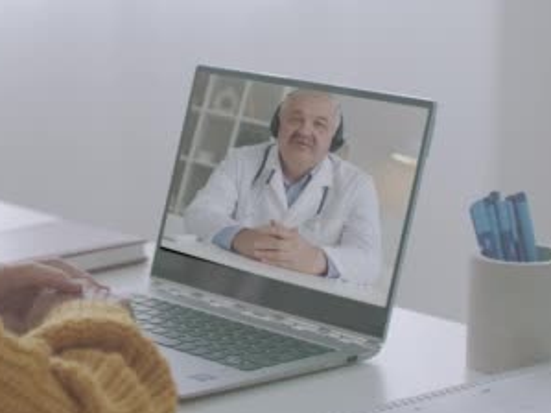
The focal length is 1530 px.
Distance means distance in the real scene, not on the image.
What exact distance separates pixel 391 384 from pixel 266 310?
0.20 metres

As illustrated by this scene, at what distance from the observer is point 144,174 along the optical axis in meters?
3.54

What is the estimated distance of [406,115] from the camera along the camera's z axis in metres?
1.54

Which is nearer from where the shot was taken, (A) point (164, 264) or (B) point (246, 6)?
(A) point (164, 264)

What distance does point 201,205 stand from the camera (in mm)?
1689

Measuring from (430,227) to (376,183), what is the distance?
90.4 inches

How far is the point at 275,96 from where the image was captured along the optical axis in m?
1.63

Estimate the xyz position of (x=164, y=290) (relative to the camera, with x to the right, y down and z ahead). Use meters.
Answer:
(-0.13, 0.10, 1.74)

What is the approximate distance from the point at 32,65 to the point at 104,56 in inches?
7.3

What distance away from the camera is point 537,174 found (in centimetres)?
372

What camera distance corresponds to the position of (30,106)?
10.8 feet

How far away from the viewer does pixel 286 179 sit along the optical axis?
1596 mm

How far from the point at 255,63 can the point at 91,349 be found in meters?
2.38

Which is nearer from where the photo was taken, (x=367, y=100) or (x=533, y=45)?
(x=367, y=100)

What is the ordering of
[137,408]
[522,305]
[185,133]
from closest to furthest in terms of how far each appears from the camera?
1. [137,408]
2. [522,305]
3. [185,133]

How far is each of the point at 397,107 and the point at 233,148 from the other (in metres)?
0.21

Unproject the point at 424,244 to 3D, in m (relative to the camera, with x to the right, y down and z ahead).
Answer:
(0.37, 0.09, 3.83)

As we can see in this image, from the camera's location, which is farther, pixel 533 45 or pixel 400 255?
pixel 533 45

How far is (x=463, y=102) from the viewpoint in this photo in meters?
3.77

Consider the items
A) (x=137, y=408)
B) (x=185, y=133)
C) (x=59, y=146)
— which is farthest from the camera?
(x=59, y=146)

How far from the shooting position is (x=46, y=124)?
3.34 m

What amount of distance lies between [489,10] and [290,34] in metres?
0.48

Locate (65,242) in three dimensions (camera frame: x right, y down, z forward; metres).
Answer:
(-0.26, 0.05, 1.91)
